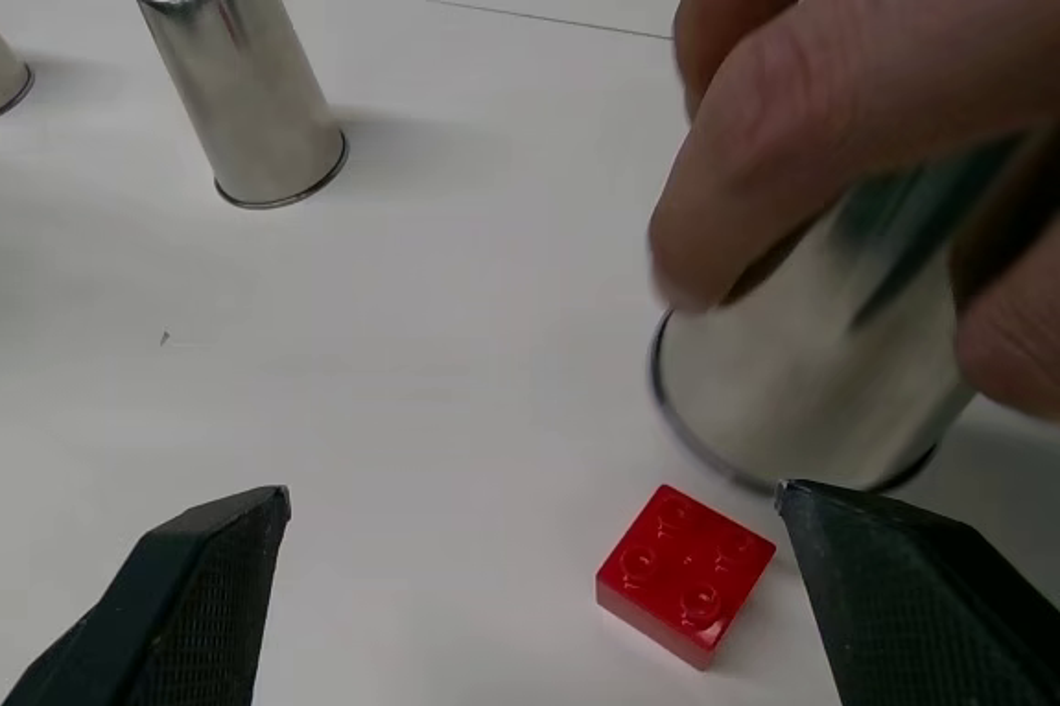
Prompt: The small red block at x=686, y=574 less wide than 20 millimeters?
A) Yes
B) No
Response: B)

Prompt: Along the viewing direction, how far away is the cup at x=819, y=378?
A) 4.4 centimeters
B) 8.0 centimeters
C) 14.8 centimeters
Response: C)

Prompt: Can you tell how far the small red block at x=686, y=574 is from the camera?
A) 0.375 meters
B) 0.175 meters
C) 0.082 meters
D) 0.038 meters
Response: B)

